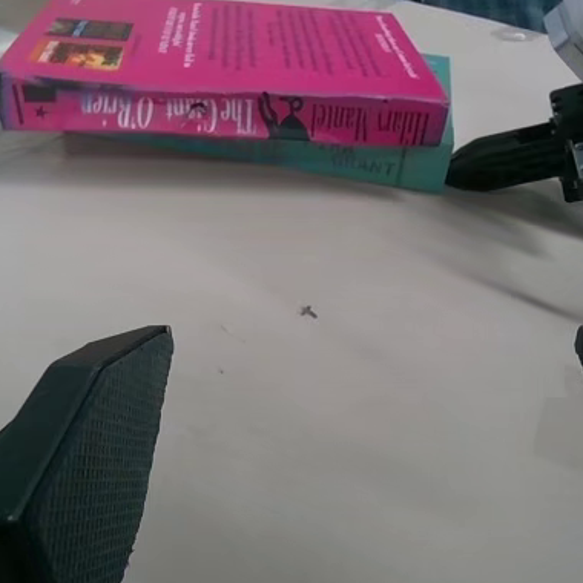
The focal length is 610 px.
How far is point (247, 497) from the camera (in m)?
0.186
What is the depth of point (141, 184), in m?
0.330
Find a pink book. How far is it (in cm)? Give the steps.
Position in the image: (106, 62)
Opposite edges: (4, 57), (435, 77)
Size in the image = sqrt((435 - 4)^2 + (77 - 57)^2) = 431 px
True size ≈ 23.5 cm
Depth = focal length * true size / size in the image = 610 * 23.5 / 431 = 33.3 cm
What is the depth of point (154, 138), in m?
0.352
